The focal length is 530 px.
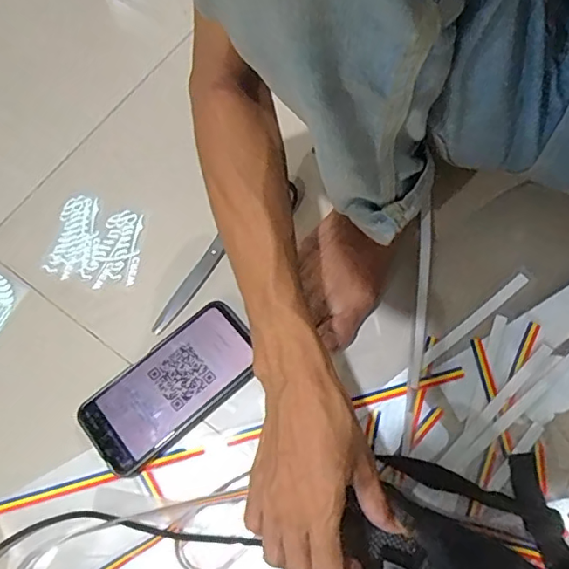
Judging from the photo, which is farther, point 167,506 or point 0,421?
point 0,421

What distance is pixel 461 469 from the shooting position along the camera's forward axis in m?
0.451

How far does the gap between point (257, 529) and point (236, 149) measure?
0.271 m

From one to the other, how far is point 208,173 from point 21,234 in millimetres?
284

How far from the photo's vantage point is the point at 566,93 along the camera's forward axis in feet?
1.175

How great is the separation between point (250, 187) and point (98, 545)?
334 millimetres

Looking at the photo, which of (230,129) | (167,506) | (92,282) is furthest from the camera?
(92,282)

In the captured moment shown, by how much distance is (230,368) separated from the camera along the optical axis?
1.591 ft

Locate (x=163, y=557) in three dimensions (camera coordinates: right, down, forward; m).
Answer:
(-0.100, 0.226, 0.441)

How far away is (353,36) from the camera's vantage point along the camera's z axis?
194mm

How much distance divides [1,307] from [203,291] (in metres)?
0.209

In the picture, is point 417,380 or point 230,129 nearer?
point 230,129

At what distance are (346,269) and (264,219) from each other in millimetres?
133

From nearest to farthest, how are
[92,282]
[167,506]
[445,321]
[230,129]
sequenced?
[230,129] < [167,506] < [445,321] < [92,282]

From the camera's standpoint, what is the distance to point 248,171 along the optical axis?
1.278ft

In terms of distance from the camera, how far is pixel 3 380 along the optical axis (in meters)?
0.530

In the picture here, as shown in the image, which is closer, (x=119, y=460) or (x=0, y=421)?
(x=119, y=460)

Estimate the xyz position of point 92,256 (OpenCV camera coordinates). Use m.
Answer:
(-0.200, -0.030, 0.555)

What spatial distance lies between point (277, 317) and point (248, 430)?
0.155 meters

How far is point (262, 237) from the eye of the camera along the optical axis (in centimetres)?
38.3

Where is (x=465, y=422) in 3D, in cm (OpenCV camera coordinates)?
(15.8, 12.1, 46.4)

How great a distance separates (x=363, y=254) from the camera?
1.618 ft

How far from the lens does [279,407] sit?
0.358 meters
